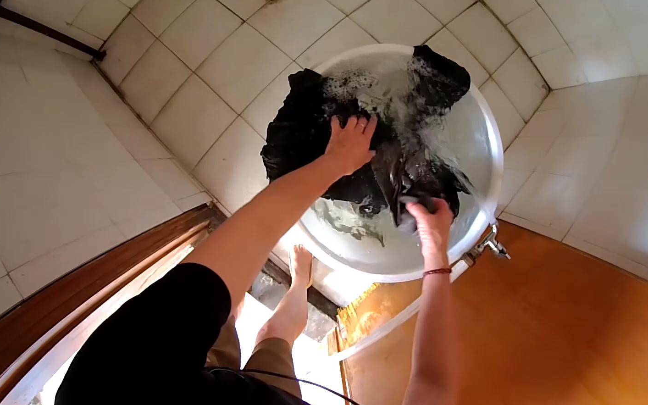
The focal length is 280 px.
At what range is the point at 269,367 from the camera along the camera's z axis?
0.555m

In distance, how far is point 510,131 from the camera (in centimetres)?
104.5

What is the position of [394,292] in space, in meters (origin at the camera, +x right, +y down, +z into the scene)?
(0.225, 0.288, 0.853)

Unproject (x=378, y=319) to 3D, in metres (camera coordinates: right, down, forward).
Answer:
(0.164, 0.358, 0.807)

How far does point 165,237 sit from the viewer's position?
2.016 feet

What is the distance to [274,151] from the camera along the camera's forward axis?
522mm

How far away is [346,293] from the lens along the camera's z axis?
110.2 cm

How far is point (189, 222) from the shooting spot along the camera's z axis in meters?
0.765

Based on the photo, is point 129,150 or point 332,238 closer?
point 332,238

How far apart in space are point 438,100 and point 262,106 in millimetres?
697

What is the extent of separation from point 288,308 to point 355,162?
1.595 ft

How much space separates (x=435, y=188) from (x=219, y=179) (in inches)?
32.23

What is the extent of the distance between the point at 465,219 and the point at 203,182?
952 mm

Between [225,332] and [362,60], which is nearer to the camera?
[362,60]

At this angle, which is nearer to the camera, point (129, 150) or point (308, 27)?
point (129, 150)

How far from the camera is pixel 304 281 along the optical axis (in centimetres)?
96.0

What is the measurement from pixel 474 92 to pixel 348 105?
0.285 m

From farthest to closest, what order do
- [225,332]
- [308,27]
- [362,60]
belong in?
[308,27] → [225,332] → [362,60]

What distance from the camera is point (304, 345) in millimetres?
1099

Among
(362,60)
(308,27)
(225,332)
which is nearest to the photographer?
(362,60)

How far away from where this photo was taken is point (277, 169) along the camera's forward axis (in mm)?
530

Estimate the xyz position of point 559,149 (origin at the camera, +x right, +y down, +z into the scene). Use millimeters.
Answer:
(837, -207, 741)

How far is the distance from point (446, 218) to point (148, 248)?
59.9 cm
